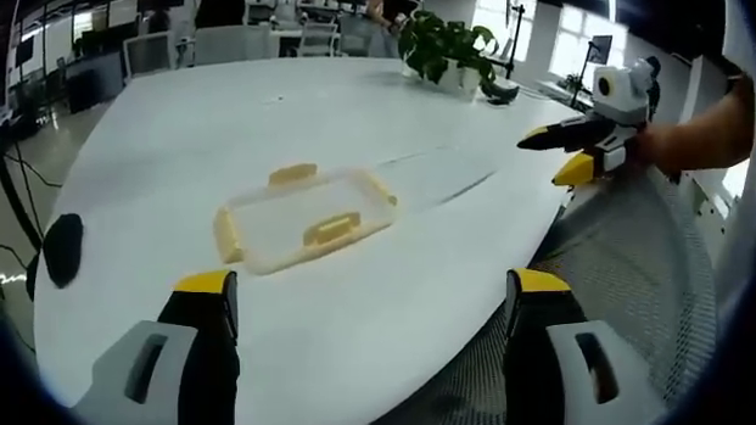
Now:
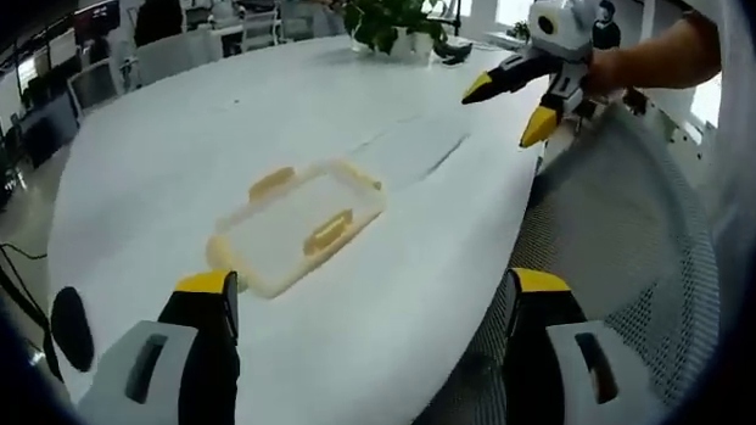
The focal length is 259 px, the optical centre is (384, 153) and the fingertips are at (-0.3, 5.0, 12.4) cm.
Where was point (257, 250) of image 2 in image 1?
[261, 231]
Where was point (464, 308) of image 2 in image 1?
[455, 329]
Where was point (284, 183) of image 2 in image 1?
[305, 178]
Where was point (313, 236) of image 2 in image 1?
[315, 228]
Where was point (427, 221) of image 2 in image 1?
[435, 242]
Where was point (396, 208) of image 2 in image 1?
[407, 224]
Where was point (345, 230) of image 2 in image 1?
[350, 231]
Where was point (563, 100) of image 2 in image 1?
[603, 153]
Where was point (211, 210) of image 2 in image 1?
[227, 186]
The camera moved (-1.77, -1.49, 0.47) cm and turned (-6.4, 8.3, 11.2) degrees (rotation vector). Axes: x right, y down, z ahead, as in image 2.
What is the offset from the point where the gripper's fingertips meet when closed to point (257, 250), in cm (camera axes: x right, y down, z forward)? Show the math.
In image 1: (261, 231)
Lens distortion: too large to triangulate
Estimated depth ~ 21.5 cm
Right of the camera ~ -12.3 cm
Down from the camera ~ 9.4 cm
From the fingertips = (right, down, depth) - fingertips = (-12.3, 9.4, 21.5) - (-0.3, 5.0, 12.4) = (-12.0, 4.4, 9.1) cm
If I closed now, would that point be between the fingertips? no
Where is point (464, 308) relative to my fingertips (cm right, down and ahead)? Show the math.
In image 1: (455, 329)
Lens distortion: too large to triangulate
Estimated depth ~ 18.3 cm
Right of the camera ~ 6.8 cm
Down from the camera ~ 13.2 cm
From the fingertips = (right, down, depth) - fingertips = (6.8, 13.2, 18.3) - (-0.3, 5.0, 12.4) = (7.1, 8.2, 5.9) cm
If I closed now, would that point be between the fingertips? no
